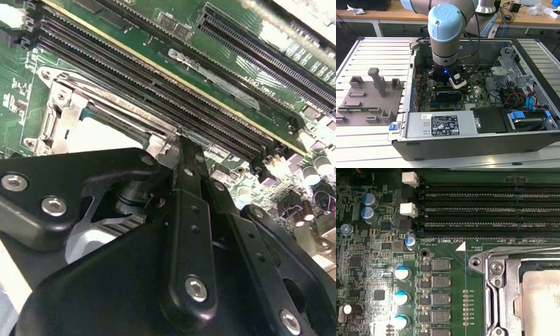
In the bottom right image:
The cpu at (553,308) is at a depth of 17 cm.
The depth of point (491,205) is 19 cm.
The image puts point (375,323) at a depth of 18 cm.
